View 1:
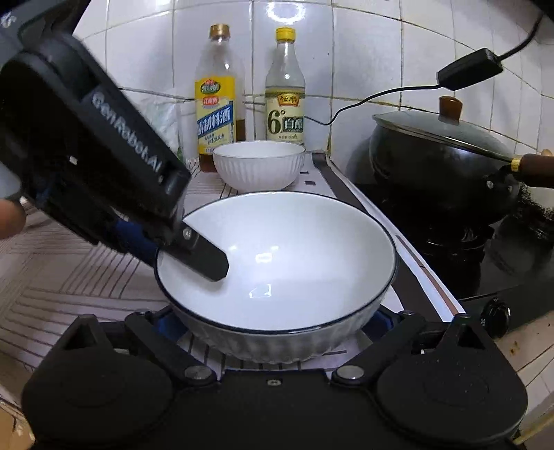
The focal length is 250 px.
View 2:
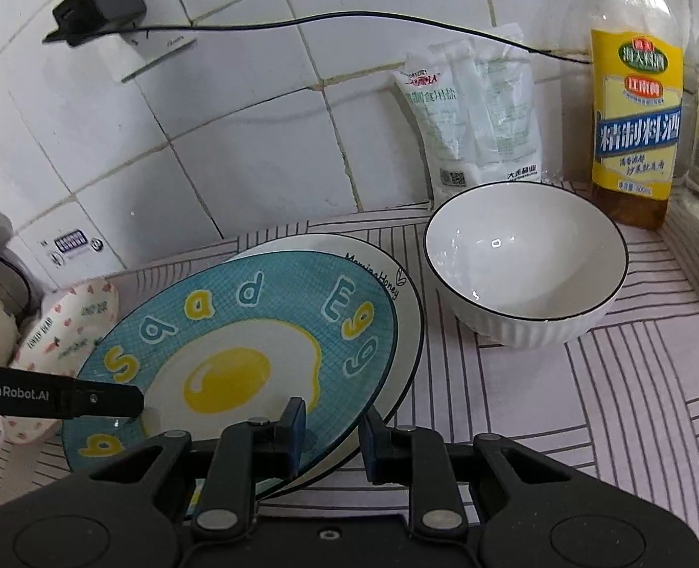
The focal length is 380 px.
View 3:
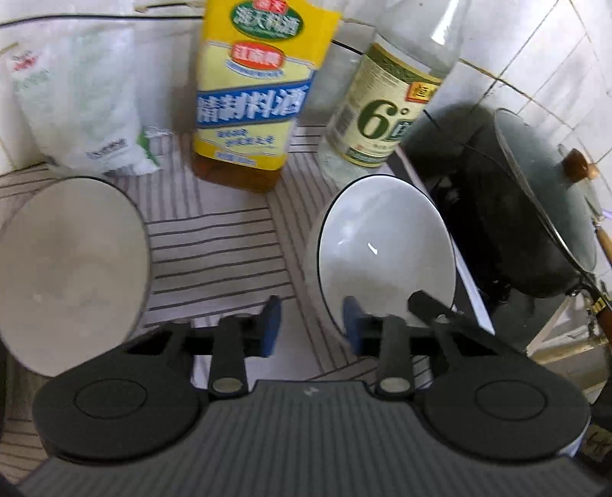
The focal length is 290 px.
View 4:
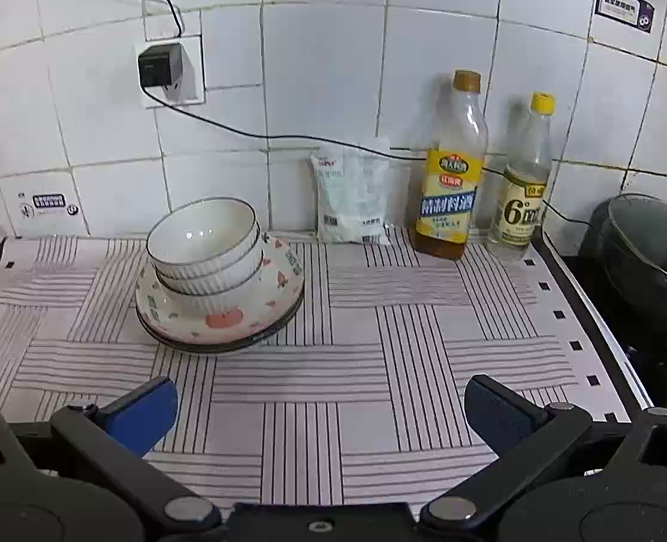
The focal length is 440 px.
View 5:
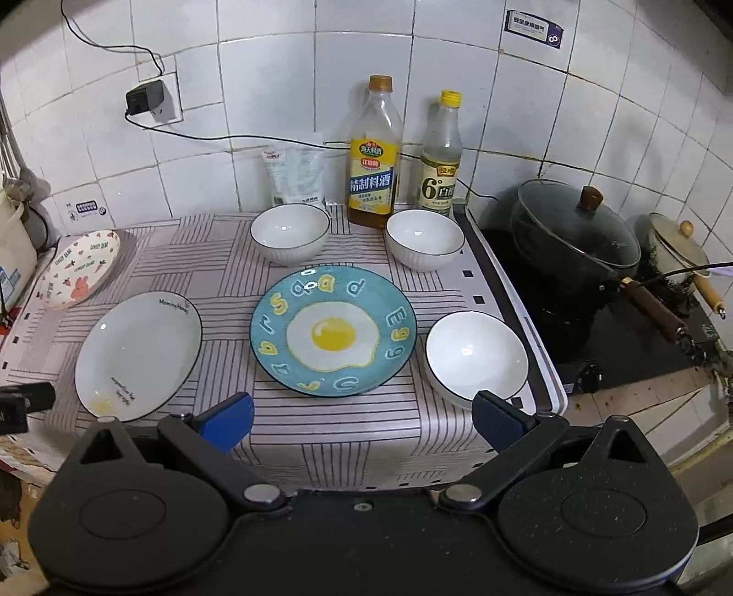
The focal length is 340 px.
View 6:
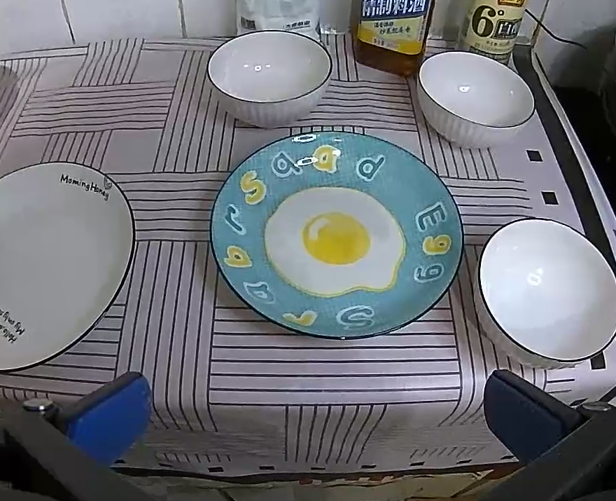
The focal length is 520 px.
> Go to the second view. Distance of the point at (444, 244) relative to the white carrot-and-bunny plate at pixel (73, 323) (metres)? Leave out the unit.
0.404
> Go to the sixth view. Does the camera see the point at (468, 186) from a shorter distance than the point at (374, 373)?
nope
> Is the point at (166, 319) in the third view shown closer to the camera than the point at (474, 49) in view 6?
yep
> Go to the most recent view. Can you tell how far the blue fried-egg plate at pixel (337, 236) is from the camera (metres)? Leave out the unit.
0.432
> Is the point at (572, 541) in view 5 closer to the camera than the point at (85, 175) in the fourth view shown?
yep
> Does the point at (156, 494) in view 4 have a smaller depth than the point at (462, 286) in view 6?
yep
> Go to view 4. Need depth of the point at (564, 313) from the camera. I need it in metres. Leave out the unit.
0.553
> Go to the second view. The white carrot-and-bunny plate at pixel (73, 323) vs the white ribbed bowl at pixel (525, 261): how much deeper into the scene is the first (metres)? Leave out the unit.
0.127
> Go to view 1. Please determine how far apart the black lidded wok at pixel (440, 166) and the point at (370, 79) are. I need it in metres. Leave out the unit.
0.286
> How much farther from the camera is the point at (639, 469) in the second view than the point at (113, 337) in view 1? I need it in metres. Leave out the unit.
0.063
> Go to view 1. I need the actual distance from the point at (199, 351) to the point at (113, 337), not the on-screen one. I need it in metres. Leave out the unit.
0.055
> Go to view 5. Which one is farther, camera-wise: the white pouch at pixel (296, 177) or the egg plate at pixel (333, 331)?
white pouch
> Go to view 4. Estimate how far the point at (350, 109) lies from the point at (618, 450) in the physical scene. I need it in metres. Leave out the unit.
0.571
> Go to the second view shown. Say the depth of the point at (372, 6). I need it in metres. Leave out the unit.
0.235
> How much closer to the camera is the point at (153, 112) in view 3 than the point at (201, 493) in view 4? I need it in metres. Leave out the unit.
0.138
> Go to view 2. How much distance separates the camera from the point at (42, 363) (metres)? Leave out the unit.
0.332
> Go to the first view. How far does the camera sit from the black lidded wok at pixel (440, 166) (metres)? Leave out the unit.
0.256
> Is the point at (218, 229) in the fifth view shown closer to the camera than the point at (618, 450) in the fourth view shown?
nope
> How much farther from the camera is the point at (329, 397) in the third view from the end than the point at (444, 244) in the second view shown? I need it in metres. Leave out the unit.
0.211
